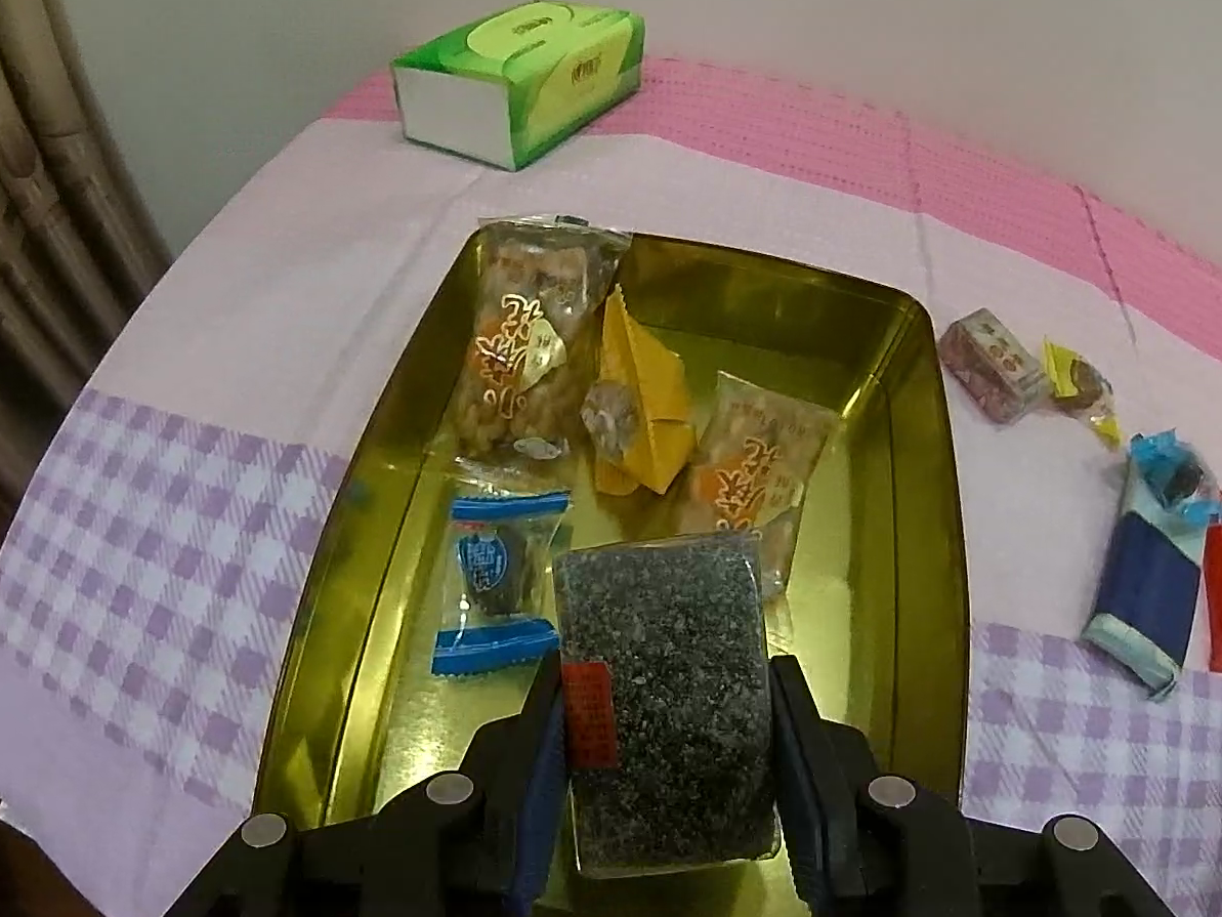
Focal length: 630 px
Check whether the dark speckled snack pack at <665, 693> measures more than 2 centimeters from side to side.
Yes
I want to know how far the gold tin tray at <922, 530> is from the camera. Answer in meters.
0.196 meters
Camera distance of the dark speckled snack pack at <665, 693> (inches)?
4.0 inches
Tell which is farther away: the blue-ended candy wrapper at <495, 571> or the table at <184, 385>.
The table
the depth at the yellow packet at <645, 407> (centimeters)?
19.3 centimeters
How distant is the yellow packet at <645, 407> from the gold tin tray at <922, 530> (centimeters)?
9.8 centimeters
